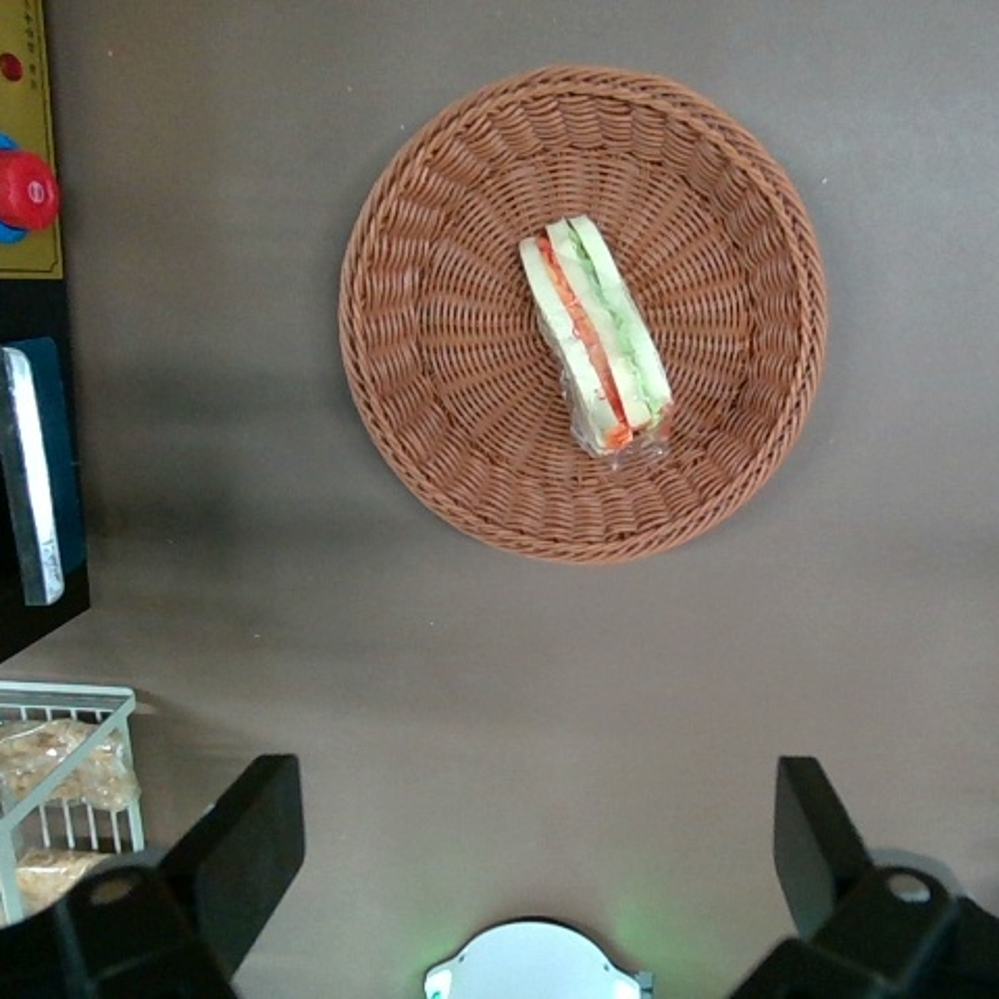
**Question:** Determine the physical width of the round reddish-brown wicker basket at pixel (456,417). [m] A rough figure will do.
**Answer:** Around 0.29m across.

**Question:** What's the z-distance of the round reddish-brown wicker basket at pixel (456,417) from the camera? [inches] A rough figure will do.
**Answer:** About 22in.

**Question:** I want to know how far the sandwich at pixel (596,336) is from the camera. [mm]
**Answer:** The depth is 454mm.

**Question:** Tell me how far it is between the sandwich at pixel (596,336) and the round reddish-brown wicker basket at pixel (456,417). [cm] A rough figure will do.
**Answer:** Straight line: 14cm.

